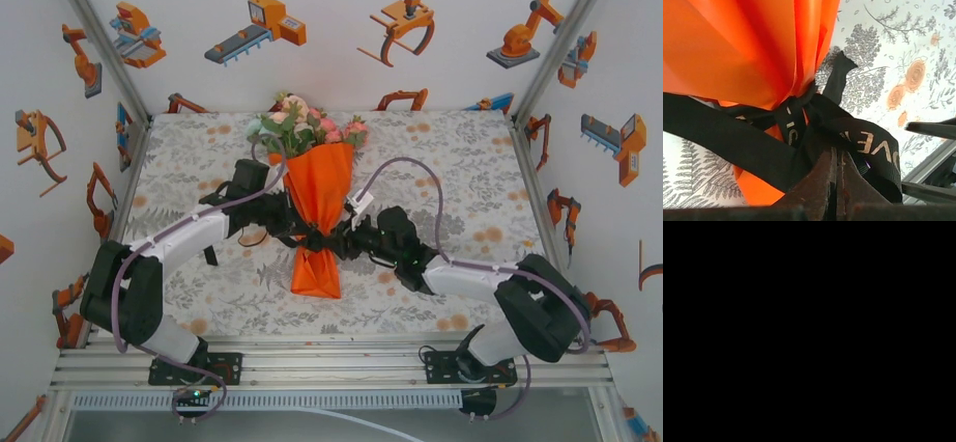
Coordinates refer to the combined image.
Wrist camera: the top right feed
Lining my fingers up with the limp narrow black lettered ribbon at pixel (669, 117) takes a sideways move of 98 millimeters left.
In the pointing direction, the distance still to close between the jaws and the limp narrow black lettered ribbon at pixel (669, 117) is 30 millimeters.
